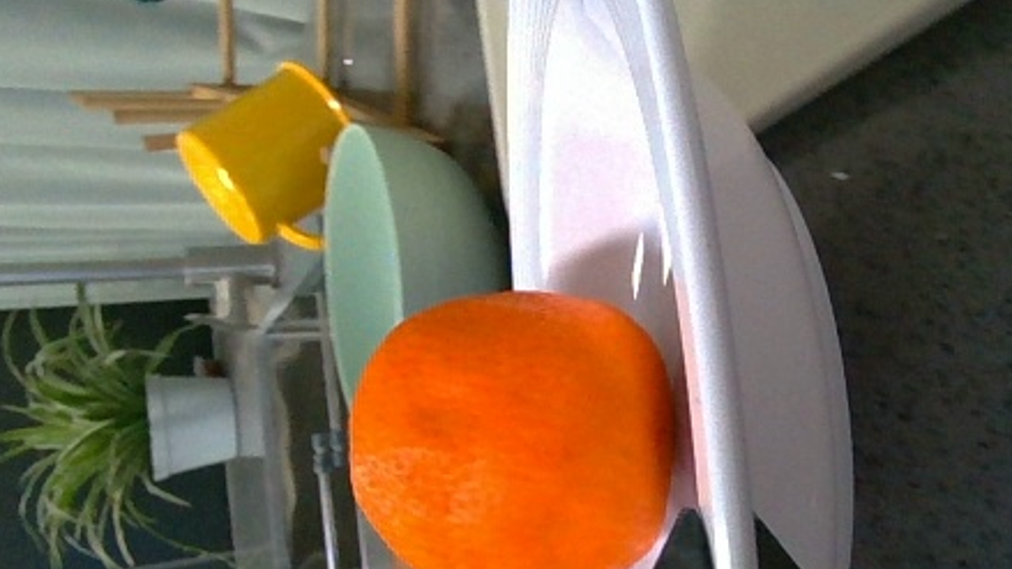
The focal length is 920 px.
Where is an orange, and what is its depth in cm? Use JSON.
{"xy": [510, 415], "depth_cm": 14.7}
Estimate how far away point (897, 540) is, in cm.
20.1
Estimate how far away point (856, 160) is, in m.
0.20
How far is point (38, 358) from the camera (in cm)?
134.6
